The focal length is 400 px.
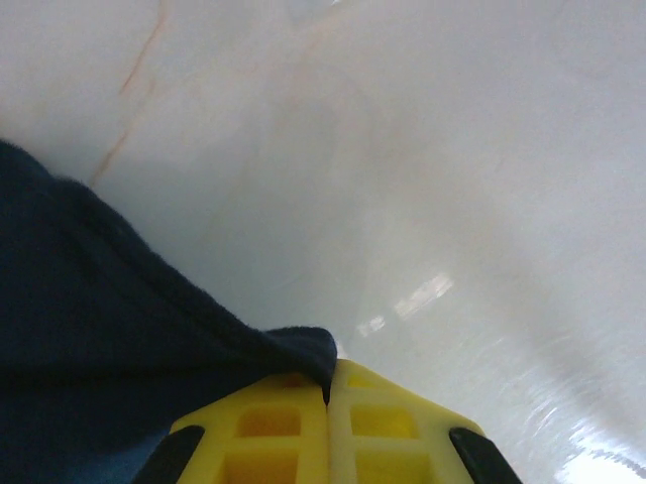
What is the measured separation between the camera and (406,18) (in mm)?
118

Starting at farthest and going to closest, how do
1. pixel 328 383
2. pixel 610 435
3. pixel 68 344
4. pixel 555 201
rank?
pixel 610 435
pixel 555 201
pixel 68 344
pixel 328 383

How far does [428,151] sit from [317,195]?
0.039 meters

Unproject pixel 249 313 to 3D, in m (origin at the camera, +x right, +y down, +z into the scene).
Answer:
(-0.024, 0.024, 0.136)

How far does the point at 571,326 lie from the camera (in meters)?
0.149

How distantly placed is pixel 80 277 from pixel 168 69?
66mm

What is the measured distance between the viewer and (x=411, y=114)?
0.410 ft

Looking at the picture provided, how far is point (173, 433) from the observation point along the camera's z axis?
0.062m

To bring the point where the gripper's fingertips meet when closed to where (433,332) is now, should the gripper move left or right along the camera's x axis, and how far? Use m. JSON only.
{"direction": "right", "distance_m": 0.040}

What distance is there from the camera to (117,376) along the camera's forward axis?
115 mm

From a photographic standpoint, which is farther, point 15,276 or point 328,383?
point 15,276

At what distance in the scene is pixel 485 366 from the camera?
150 millimetres

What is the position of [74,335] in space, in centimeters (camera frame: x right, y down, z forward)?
(-7.1, 2.7, 11.3)

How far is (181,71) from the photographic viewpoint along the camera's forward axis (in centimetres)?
11.6

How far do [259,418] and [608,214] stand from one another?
0.138m

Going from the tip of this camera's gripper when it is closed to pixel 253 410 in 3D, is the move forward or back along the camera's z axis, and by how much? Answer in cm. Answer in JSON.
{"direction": "back", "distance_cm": 2.3}

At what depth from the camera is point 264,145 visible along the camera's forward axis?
123 millimetres

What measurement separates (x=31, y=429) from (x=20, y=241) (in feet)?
0.180

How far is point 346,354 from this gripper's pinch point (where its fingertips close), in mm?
51

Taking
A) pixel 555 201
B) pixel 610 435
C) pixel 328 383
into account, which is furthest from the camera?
pixel 610 435

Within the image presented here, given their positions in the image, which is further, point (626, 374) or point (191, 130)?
point (626, 374)

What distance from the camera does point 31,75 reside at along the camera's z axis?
0.371 ft

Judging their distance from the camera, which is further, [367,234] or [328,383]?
[367,234]

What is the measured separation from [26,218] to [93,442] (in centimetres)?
6.8

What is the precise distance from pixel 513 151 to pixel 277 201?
0.080 meters

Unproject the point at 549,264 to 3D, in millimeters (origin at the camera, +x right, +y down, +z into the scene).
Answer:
(82, 8, 142)

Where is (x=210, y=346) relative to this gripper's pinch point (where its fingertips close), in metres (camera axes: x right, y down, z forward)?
(-0.032, -0.005, 0.015)
